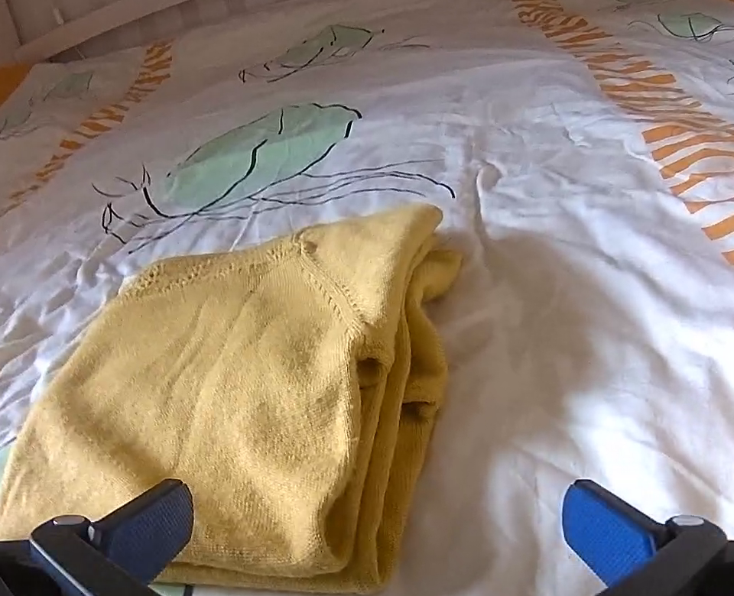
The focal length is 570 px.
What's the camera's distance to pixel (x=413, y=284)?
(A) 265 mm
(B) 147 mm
A
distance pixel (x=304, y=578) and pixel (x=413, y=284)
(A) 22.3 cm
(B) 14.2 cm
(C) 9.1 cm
B
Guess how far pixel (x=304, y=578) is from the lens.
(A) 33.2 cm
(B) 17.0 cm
B
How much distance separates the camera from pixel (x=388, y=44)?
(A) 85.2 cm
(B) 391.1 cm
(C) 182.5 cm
A
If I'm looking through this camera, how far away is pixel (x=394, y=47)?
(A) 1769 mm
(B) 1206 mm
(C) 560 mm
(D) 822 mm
D
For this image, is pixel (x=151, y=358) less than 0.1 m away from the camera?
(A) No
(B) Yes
A
